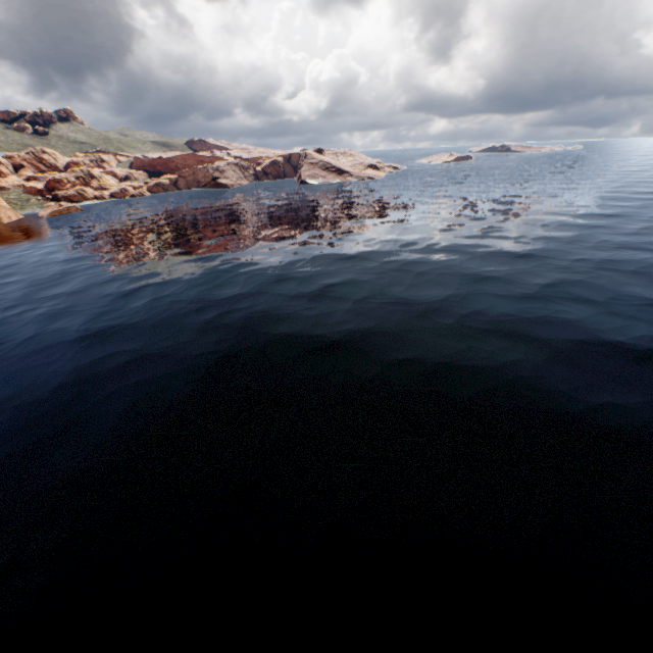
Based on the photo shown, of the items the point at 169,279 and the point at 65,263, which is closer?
the point at 169,279

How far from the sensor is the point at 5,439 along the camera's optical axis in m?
17.0

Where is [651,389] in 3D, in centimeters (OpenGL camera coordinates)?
(1757, -339, -1766)

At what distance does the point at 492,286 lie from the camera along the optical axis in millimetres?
30578

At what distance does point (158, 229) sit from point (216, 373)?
171ft

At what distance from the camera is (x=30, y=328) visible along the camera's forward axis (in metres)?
28.1

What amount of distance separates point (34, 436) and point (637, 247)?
5728cm

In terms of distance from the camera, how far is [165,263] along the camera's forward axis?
1663 inches

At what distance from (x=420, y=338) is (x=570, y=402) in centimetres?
925

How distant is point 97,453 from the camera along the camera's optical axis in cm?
1587

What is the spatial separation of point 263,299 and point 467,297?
60.5ft

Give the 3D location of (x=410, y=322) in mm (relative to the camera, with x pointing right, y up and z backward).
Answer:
(6538, 277, -25359)

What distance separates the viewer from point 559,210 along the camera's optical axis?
56719 mm

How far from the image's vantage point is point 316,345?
23.2 metres

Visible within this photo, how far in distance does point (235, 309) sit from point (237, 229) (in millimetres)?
33810

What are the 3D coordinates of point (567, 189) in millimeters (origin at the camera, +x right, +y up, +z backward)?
(56169, 31944, -76000)

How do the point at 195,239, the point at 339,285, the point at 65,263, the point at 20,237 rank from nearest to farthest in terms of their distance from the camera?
the point at 339,285
the point at 65,263
the point at 195,239
the point at 20,237

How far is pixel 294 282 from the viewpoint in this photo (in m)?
34.2

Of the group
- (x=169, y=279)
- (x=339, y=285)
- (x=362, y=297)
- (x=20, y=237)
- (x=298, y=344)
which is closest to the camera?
(x=298, y=344)

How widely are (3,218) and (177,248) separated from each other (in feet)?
203

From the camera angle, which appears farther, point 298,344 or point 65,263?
point 65,263

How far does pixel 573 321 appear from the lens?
2409 cm

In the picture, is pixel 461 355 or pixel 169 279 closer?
pixel 461 355
